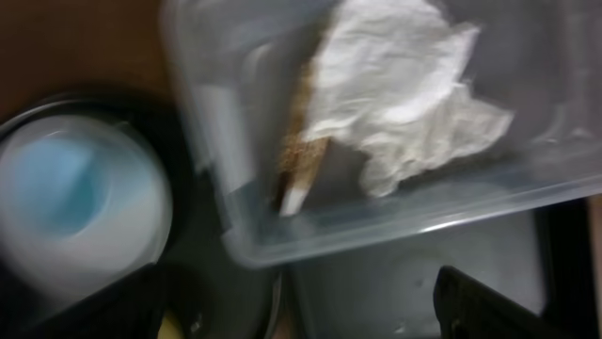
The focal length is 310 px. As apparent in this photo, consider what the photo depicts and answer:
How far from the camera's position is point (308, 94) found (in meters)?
0.262

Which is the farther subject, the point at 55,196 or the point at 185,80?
the point at 55,196

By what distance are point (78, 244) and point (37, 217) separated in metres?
0.105

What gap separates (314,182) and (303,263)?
86mm

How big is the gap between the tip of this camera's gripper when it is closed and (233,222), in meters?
0.122

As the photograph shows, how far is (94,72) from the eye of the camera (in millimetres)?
307

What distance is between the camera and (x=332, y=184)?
29.9 centimetres

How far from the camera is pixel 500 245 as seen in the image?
11.69 inches

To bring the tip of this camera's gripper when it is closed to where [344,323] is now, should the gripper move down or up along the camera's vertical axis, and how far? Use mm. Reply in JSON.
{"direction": "down", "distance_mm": 128}

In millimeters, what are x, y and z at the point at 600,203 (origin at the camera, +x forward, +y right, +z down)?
(287, 286, 34)

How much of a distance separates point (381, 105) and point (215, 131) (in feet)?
0.443

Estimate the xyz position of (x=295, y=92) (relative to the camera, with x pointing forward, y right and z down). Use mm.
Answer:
(289, -2, -71)

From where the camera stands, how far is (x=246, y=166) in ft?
0.889

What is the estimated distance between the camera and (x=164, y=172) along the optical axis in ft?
1.021

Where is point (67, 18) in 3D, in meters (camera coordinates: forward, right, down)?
(0.302, -0.231, -0.150)

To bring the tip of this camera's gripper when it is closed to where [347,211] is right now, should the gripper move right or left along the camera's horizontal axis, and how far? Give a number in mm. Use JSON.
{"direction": "right", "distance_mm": 45}

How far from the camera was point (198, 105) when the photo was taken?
0.199 metres

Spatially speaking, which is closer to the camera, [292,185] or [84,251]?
[292,185]

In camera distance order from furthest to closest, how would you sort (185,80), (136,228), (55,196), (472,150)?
(136,228) → (472,150) → (55,196) → (185,80)

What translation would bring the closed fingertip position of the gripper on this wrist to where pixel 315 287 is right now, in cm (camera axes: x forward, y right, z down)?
(22.2, 1.8, 8.9)

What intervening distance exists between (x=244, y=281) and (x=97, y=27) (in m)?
0.297

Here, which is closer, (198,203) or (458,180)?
(458,180)

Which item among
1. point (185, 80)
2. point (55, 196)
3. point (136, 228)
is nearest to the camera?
point (185, 80)

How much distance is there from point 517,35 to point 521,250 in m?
0.202

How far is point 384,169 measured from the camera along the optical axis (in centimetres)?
27.2

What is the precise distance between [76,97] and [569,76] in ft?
1.522

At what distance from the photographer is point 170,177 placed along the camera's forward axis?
12.27 inches
